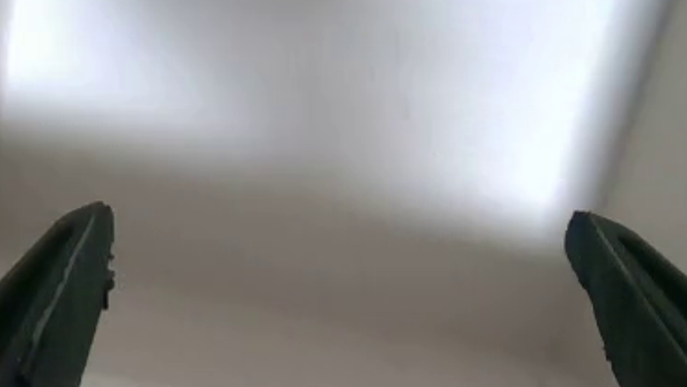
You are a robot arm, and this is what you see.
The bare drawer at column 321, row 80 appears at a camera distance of 0.311 m.
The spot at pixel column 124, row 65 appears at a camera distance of 0.294 m.
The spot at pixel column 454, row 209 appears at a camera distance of 0.327 m.
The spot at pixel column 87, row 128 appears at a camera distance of 0.293 m.
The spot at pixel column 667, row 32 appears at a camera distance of 0.304 m.
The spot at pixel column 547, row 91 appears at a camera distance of 0.322 m.
